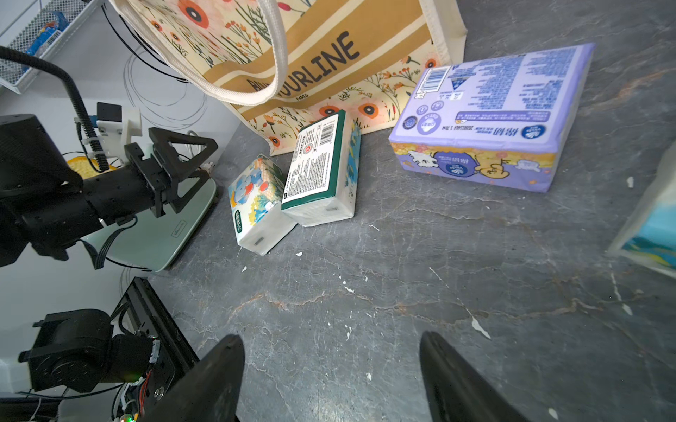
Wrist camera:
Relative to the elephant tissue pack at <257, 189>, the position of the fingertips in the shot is lower.
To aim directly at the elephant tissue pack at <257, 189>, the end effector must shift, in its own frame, down.
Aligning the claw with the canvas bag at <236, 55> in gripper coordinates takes 11.4 centimetres left and 11.6 centimetres up.
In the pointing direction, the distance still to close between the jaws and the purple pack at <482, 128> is 14.1 centimetres.
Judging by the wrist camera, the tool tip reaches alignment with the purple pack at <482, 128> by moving up.
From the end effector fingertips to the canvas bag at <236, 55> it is 30.7 centimetres.
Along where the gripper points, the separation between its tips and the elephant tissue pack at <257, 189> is 27.6 centimetres.
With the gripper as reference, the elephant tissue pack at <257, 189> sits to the left.
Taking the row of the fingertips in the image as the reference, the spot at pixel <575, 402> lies below it.
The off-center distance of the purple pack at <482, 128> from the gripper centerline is 12.3 centimetres right.
